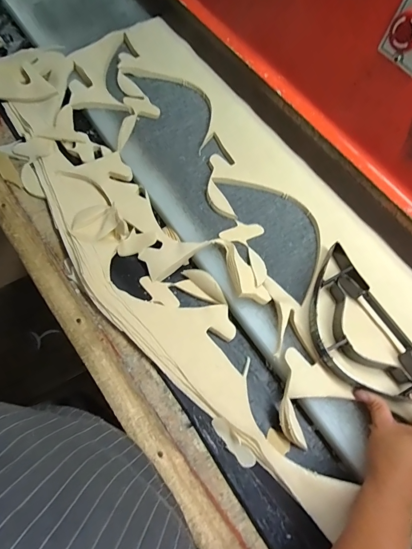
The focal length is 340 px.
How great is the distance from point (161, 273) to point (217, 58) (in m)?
0.59

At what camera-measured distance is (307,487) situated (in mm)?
418

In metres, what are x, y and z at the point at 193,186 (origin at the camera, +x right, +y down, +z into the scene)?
(-0.022, -0.153, 0.595)

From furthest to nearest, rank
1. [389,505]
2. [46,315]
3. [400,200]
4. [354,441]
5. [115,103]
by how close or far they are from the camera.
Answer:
[46,315]
[115,103]
[400,200]
[354,441]
[389,505]

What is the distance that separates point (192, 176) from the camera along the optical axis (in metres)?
0.60

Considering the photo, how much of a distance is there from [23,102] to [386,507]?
33.28 inches

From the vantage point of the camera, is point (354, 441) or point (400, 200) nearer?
point (354, 441)

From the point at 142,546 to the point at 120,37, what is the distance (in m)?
0.85

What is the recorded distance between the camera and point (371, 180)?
524 mm

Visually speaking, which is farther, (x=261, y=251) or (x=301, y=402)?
(x=261, y=251)

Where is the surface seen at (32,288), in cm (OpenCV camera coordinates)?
(-70.9, 5.9, 135.9)

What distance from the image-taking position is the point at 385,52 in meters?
0.43

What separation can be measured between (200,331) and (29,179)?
15.84 inches

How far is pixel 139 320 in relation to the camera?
49.2 cm

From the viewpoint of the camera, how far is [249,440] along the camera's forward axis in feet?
1.41

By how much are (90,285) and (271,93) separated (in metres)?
0.45

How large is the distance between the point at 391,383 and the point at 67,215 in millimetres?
546

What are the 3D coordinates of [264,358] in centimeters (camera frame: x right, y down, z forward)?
(8.8, 12.7, 50.5)

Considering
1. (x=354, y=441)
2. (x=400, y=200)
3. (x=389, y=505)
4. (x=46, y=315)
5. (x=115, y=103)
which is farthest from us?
(x=46, y=315)

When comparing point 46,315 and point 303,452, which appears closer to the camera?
point 303,452

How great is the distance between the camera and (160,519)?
22.2 centimetres

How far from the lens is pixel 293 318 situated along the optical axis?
48.7 centimetres

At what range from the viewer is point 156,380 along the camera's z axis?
466mm
